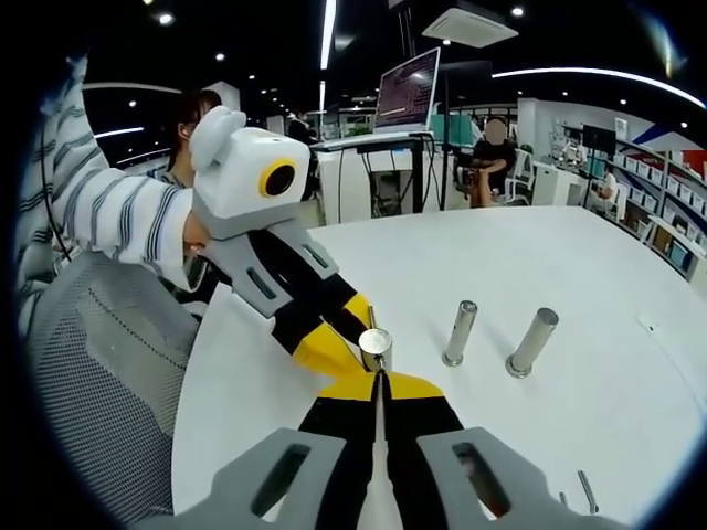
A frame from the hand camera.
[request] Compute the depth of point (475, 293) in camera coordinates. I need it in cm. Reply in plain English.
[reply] 26.0 centimeters or so.
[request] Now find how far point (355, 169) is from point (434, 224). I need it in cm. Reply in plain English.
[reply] Somewhere around 151.5 centimeters.
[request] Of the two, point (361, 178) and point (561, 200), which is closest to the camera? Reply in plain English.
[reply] Point (361, 178) is in front.
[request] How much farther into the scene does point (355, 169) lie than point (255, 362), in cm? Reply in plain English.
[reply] Point (355, 169) sits 156.4 centimeters further back.
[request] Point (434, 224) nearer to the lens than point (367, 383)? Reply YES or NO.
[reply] NO
